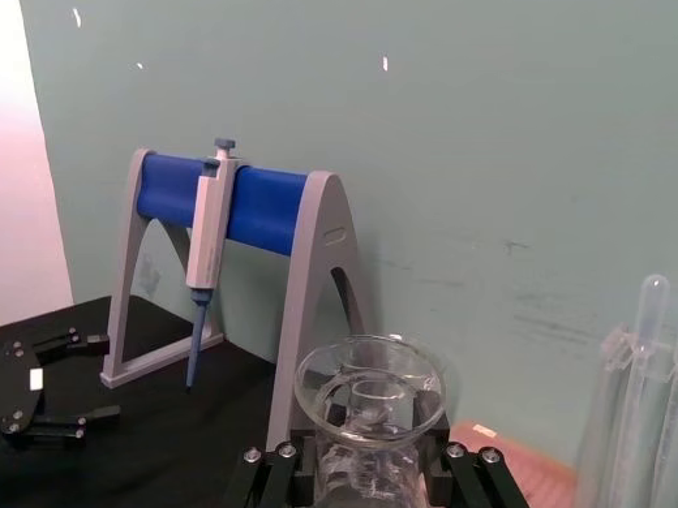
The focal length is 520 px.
Checking: how far is the spot at pixel column 593, row 21 from my camera right now? about 33.1 cm
What's the z-distance of the spot at pixel column 300, row 128 from the camera? about 53.6 cm
Which of the spot at pixel column 64, row 127 or the spot at pixel column 462, row 324 is the shorter distance from the camera? the spot at pixel column 462, row 324
How far from the camera would you say the spot at pixel column 651, row 262 is? about 34.2 cm
